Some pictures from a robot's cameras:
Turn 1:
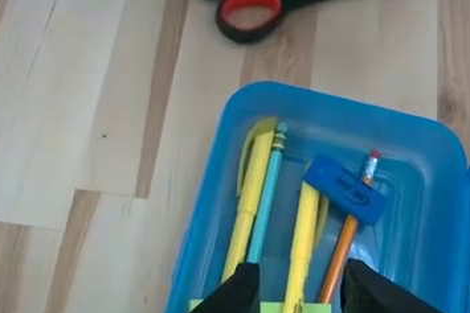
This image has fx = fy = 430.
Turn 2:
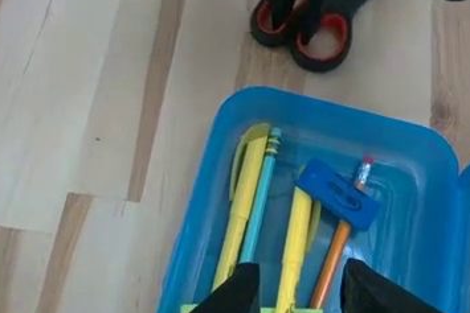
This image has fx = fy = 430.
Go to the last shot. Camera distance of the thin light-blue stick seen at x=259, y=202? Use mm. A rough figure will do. About 256 millimetres from the camera.
